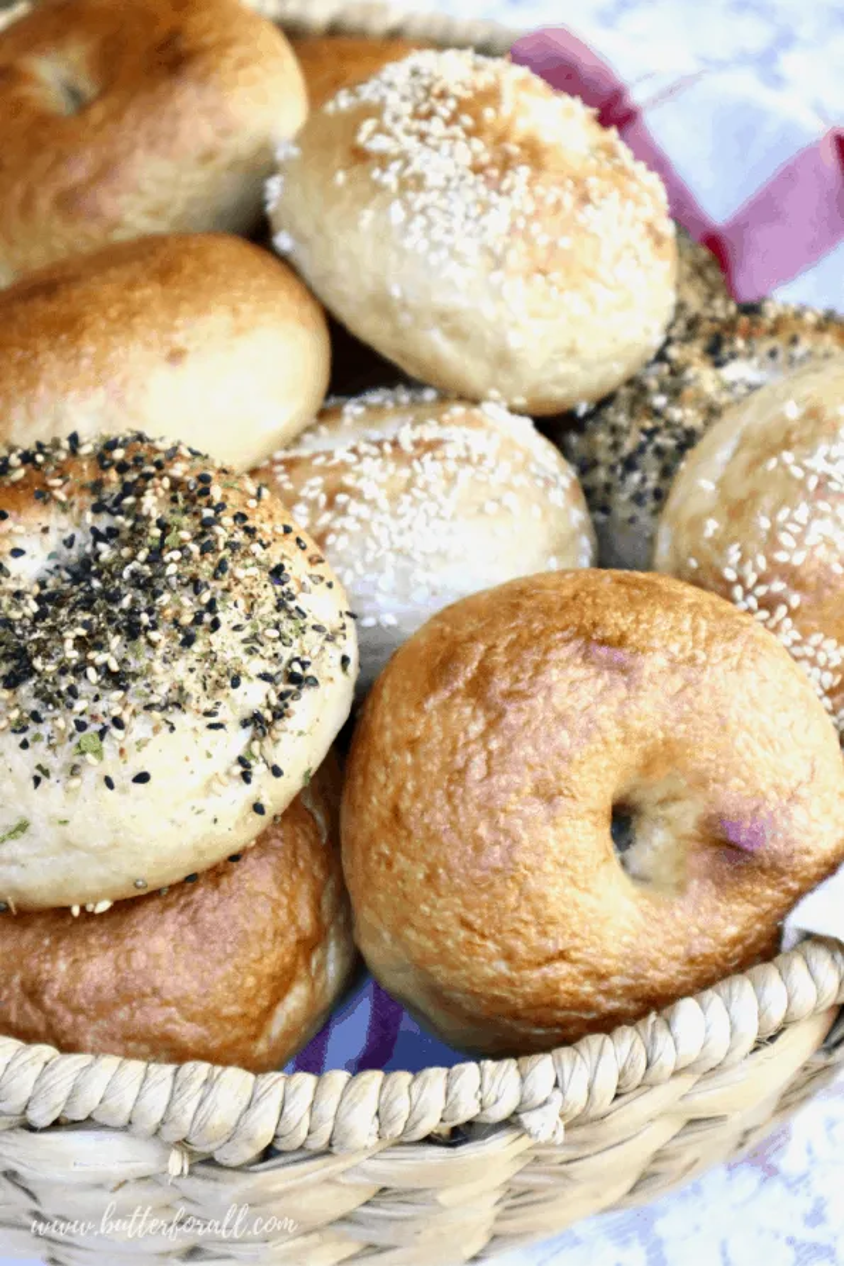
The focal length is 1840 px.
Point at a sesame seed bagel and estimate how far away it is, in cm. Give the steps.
Position in the image: (478, 231)
Opposite edges: (302, 129), (663, 333)
Apparent size = √((663 - 302)² + (333 - 129)²) = 415 px
Physical size ≈ 9.5 cm
Depth = focal length · physical size / apparent size = 1840 · 9.5 / 415 = 42.1 cm
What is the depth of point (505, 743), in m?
0.344
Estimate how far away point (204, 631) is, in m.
0.346
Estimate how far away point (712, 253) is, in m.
0.481
